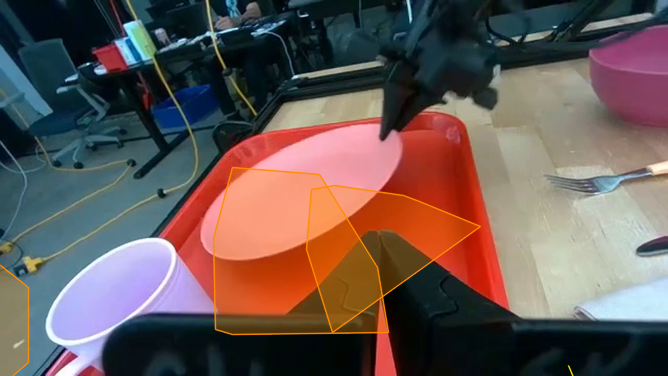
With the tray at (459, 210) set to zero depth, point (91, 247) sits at one thousand six hundred thirteen millimetres.
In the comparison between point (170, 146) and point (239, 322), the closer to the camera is point (239, 322).
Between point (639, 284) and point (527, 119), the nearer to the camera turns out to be point (639, 284).
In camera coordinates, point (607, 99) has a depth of three hundred seventy-eight millimetres.
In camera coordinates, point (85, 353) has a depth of two hundred eight millimetres.
